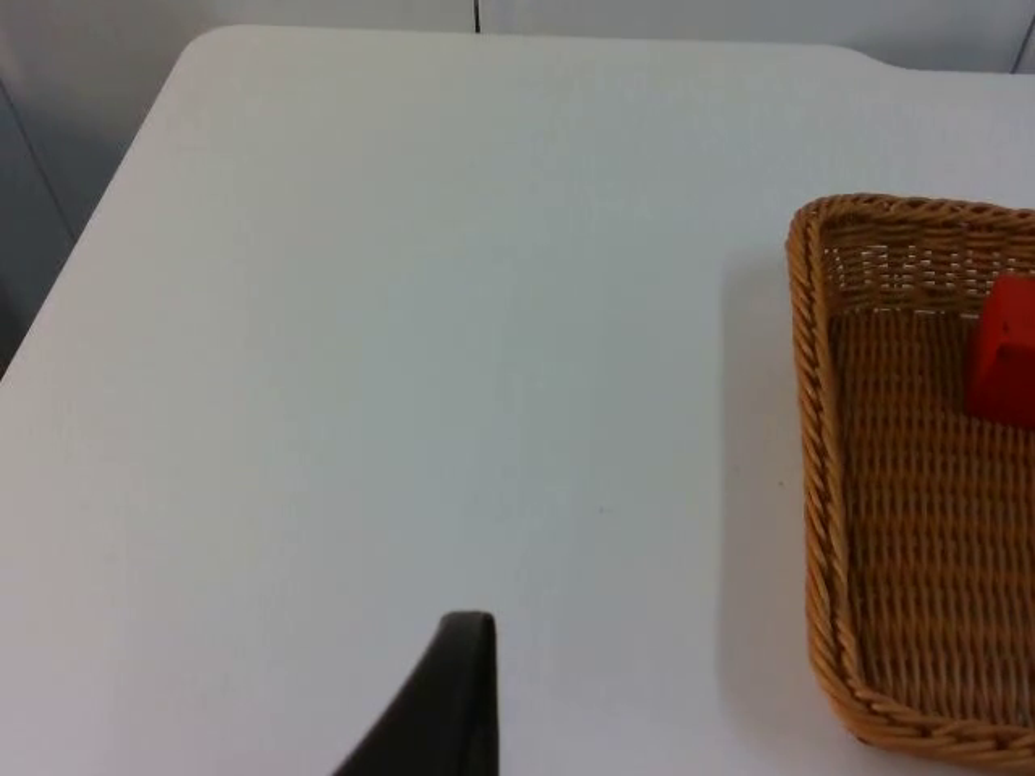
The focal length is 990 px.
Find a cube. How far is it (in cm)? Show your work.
Position in the image: (1006, 353)
Edges: (1000, 277), (1000, 422)
Span in the image = 422 − 277 = 145 px
True span ≈ 6.9 cm
Depth = focal length × true span / span in the image = 990 × 6.9 / 145 = 47.1 cm
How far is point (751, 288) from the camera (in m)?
0.568
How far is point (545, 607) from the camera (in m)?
0.437
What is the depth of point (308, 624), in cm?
43.2
